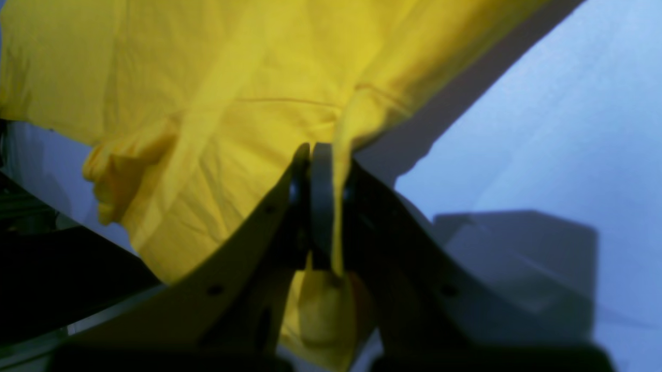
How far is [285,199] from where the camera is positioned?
86mm

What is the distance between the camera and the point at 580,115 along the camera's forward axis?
3.33 inches

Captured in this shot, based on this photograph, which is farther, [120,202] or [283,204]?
[120,202]

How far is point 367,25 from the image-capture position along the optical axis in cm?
11.5

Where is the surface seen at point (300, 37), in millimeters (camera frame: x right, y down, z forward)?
(-14, -66, 132)

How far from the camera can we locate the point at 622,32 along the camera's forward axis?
79 millimetres

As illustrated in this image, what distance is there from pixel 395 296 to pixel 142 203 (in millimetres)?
196

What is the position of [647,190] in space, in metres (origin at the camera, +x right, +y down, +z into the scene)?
(0.085, 0.001, 0.078)

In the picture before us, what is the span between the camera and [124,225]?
21.3cm

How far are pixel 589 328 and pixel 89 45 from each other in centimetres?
34.7

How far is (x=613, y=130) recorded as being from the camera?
81 millimetres

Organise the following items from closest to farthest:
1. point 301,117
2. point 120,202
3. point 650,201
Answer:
point 650,201 → point 301,117 → point 120,202

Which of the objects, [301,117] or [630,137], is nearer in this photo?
[630,137]

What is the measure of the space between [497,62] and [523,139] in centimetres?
2.6

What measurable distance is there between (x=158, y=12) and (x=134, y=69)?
0.045m

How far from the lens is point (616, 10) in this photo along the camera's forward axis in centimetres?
7.9

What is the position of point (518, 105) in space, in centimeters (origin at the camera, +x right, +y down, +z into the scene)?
(5.9, -2.5, 9.2)

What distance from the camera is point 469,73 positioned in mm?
95

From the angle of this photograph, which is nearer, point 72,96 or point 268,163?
point 268,163

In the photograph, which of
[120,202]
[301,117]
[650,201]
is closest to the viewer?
[650,201]

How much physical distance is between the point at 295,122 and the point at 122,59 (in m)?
0.170

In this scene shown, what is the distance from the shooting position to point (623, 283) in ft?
0.275
